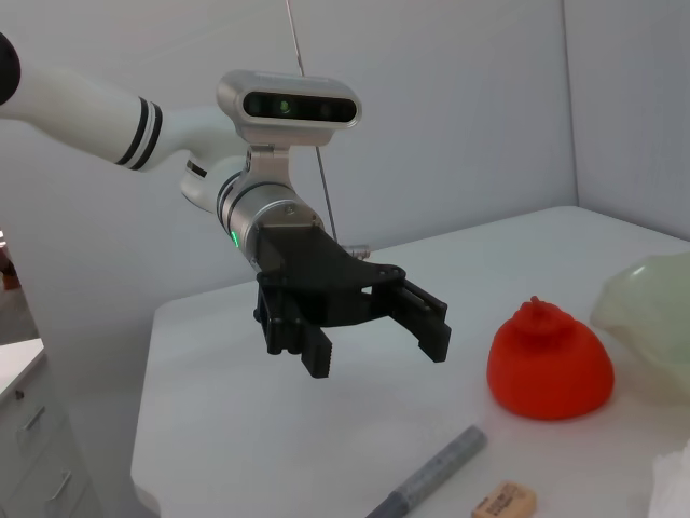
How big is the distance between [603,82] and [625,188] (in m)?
0.137

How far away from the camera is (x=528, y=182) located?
3.119 feet

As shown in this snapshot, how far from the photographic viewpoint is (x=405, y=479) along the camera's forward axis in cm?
42.1

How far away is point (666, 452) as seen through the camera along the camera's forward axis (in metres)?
0.401

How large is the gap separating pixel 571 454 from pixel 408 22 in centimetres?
61.4

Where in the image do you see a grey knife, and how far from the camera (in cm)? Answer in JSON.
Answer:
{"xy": [431, 473], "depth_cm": 40.9}

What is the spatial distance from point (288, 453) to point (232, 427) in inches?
2.68

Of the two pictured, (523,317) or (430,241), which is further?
(430,241)

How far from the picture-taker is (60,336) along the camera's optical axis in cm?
85.0

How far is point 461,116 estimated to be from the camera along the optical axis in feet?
2.956

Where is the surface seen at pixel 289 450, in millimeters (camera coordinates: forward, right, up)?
(475, -46, -138)

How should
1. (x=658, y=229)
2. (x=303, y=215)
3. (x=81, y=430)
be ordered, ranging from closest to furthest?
(x=303, y=215), (x=658, y=229), (x=81, y=430)

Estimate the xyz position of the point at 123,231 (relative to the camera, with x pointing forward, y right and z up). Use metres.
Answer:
(0.836, -0.292, 0.037)

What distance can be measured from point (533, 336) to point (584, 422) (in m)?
0.067

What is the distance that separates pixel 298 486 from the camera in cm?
43.5

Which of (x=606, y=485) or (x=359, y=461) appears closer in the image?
(x=606, y=485)

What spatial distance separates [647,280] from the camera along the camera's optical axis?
527 millimetres

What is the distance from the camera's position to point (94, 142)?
0.481 m
